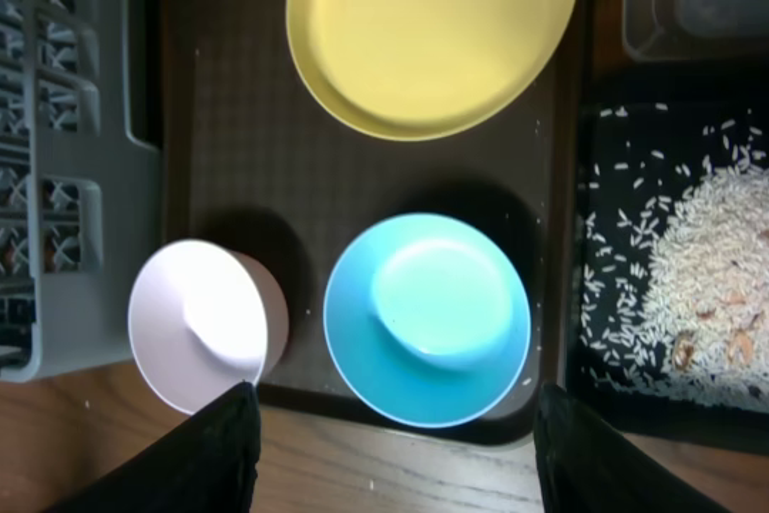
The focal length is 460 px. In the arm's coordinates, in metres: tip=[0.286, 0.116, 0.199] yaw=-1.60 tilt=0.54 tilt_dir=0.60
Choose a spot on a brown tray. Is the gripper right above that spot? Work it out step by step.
Brown tray: at (284, 180)
Going straight down, the gripper lands at: (501, 311)
Gap right in the image: about -0.157 m
Gap up in the image: about 0.088 m
Image right, in the arm's axes = (cos(yaw), sin(yaw)) = (cos(-1.60), sin(-1.60)) = (-0.029, -1.000)
Image up, in the arm's axes = (-sin(yaw), cos(yaw)) = (1.000, -0.029)
Move = gap right * image right + gap up * image up = -0.157 * (-0.029, -1.000) + 0.088 * (1.000, -0.029) = (0.093, 0.154) m
New position = tip + move = (0.286, 0.116) + (0.093, 0.154) = (0.379, 0.270) m
Length of the move = sqrt(0.093^2 + 0.154^2) = 0.180 m
Lined up (within 0.02 m)? 0.180 >= 0.02, so no
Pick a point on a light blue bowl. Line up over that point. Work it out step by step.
Light blue bowl: at (426, 304)
Going straight down, the gripper lands at: (501, 311)
Gap right in the image: about -0.048 m
Gap up in the image: about 0.003 m
Image right, in the arm's axes = (cos(yaw), sin(yaw)) = (cos(-1.60), sin(-1.60)) = (-0.029, -1.000)
Image up, in the arm's axes = (-sin(yaw), cos(yaw)) = (1.000, -0.029)
Move = gap right * image right + gap up * image up = -0.048 * (-0.029, -1.000) + 0.003 * (1.000, -0.029) = (0.004, 0.048) m
New position = tip + move = (0.286, 0.116) + (0.004, 0.048) = (0.290, 0.164) m
Length of the move = sqrt(0.004^2 + 0.048^2) = 0.048 m
Lined up to begin with (within 0.02 m)? 0.048 >= 0.02, so no
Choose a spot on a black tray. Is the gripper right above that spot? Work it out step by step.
Black tray: at (707, 93)
Going straight down, the gripper lands at: (501, 311)
Gap right in the image: about 0.108 m
Gap up in the image: about 0.124 m
Image right, in the arm's axes = (cos(yaw), sin(yaw)) = (cos(-1.60), sin(-1.60)) = (-0.029, -1.000)
Image up, in the arm's axes = (-sin(yaw), cos(yaw)) = (1.000, -0.029)
Move = gap right * image right + gap up * image up = 0.108 * (-0.029, -1.000) + 0.124 * (1.000, -0.029) = (0.121, -0.112) m
New position = tip + move = (0.286, 0.116) + (0.121, -0.112) = (0.407, 0.004) m
Length of the move = sqrt(0.121^2 + (-0.112)^2) = 0.165 m
Lined up (within 0.02 m)? 0.165 >= 0.02, so no
